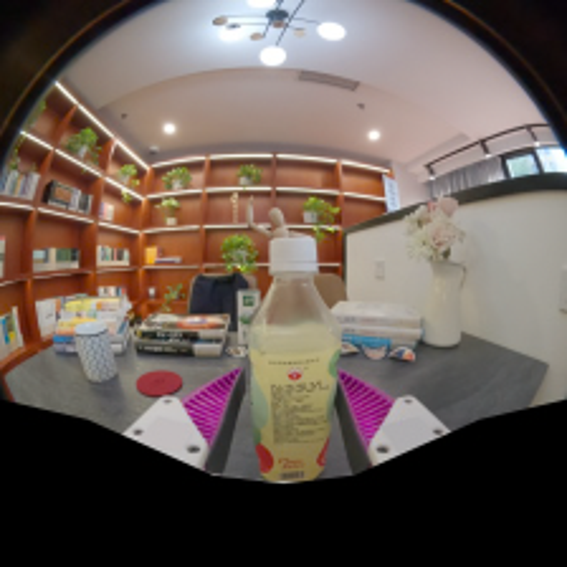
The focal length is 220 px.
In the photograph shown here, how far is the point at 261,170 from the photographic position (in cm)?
244.4

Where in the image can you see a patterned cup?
(97, 350)

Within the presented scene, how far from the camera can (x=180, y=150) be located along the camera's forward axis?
85.18 inches

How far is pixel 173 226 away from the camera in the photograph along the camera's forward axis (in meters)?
2.247

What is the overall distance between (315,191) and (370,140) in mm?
948

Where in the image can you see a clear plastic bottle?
[292,342]

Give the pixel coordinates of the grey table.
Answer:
[469,380]

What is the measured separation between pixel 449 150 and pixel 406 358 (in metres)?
2.656

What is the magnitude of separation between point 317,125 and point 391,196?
1.538 meters

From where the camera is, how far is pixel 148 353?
1.385 feet

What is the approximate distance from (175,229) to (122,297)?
198.5cm

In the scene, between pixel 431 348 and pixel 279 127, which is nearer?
pixel 431 348

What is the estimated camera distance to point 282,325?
0.405 feet

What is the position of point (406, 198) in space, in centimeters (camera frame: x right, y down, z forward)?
(157.5, -108.5, 240.9)

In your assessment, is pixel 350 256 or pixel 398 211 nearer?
pixel 398 211

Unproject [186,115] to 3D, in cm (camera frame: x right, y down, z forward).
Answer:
(-97.2, -164.3, 151.8)

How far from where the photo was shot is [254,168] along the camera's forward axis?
2.269 meters

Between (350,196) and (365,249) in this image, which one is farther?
(350,196)

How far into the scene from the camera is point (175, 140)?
194.0 cm

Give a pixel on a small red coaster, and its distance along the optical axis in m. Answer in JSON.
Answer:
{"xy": [160, 383], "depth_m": 0.304}

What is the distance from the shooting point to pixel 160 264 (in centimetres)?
234.7
